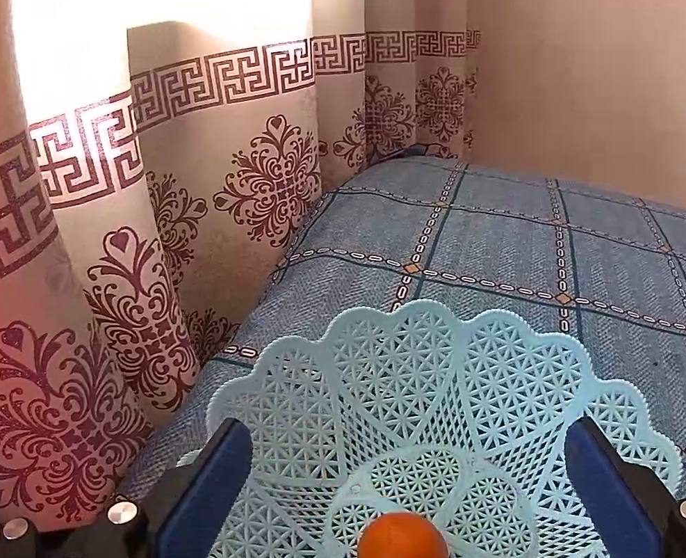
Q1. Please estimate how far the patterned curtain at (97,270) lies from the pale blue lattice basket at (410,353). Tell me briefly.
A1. Close to 185 millimetres.

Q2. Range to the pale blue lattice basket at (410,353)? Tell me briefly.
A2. Roughly 232 millimetres.

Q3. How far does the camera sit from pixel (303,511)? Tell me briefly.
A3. About 187 millimetres.

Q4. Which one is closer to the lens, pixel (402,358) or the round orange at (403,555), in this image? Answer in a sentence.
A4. The nearer one is the round orange at (403,555).

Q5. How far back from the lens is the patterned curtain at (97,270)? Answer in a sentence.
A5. It's 216 millimetres away.

